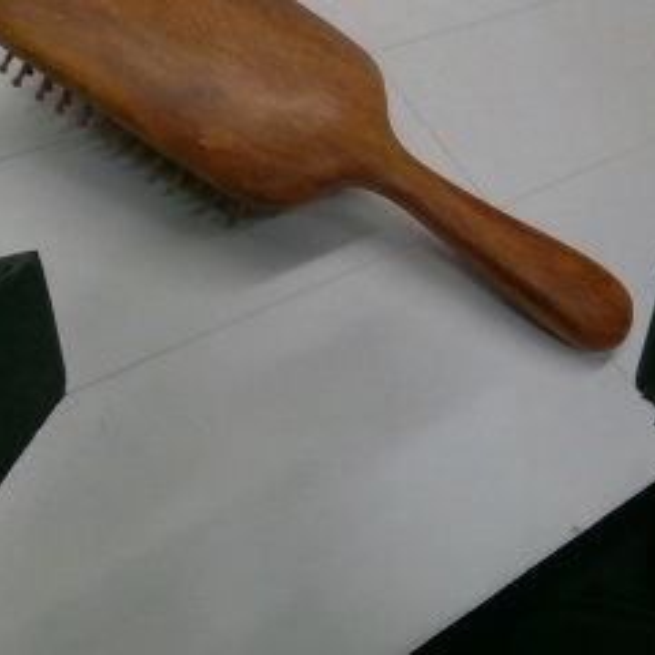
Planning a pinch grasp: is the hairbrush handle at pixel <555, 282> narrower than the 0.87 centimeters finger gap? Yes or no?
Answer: no
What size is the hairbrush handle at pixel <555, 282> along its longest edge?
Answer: approx. 10.1 centimeters
